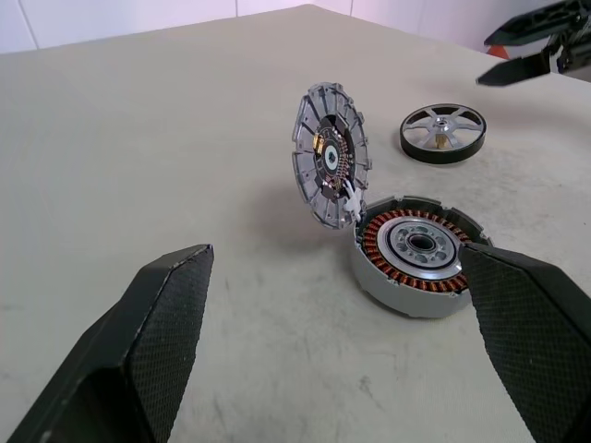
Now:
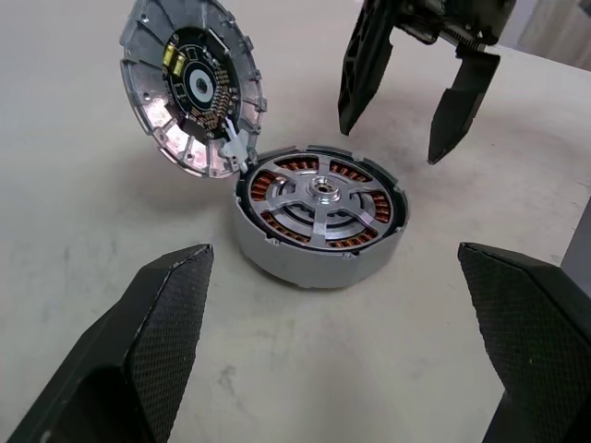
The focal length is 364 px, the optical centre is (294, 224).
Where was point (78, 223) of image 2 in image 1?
hidden
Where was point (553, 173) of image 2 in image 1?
out of view
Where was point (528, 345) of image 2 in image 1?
on the gripper
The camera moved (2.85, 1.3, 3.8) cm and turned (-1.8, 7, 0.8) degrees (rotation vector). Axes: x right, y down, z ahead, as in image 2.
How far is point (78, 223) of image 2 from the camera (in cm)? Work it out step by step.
Match in image 1: hidden, so can't triangulate
Depth by eye ≈ 18.5 cm
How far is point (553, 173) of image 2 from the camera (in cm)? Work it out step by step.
Match in image 1: out of view, so can't triangulate
Depth by eye ≈ 27.2 cm
